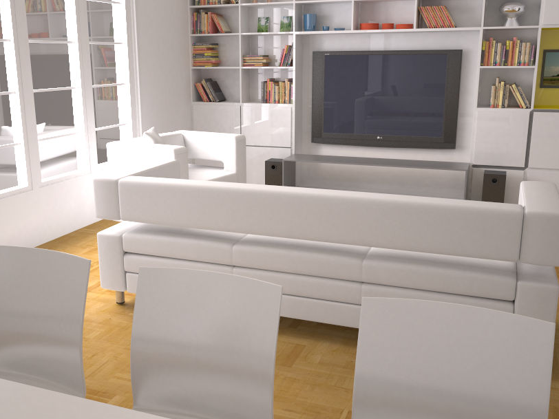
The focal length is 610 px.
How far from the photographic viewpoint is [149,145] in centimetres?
513

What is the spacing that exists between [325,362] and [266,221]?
2.66 feet

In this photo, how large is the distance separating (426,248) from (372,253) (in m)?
0.33

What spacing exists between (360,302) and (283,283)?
0.44 m

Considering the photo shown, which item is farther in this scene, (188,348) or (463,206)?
(463,206)

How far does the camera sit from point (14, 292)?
2.07 metres

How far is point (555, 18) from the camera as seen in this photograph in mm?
6046

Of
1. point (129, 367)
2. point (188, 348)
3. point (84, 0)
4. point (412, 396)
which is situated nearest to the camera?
point (412, 396)

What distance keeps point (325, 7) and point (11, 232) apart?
4288mm

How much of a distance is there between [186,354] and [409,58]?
5642 mm

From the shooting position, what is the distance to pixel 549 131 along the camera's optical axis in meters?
6.30

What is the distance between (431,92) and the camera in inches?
268

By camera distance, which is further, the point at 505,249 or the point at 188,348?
the point at 505,249

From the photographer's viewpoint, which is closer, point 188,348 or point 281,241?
point 188,348

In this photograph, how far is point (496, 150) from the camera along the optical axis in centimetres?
650

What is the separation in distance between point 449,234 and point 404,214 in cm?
24

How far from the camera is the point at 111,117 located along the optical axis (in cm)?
608

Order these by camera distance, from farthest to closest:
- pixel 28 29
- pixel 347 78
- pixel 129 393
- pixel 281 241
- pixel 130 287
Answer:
pixel 347 78 → pixel 28 29 → pixel 130 287 → pixel 281 241 → pixel 129 393

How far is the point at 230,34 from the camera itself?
7.20 m

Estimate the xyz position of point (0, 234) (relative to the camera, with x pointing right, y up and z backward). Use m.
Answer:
(-2.21, -0.20, -4.73)

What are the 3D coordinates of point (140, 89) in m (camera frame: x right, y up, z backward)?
(-1.47, 1.26, -6.38)

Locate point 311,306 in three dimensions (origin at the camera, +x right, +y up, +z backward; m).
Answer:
(0.18, -0.54, -3.40)

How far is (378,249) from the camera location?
3.40m
